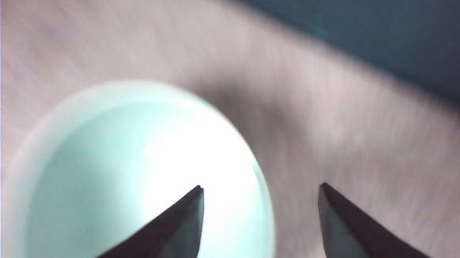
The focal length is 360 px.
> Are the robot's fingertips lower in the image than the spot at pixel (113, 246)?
No
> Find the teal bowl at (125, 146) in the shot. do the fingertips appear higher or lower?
Lower
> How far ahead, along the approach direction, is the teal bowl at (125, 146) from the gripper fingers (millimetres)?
70 millimetres
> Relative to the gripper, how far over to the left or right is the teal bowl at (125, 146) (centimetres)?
Left by 7.4 centimetres
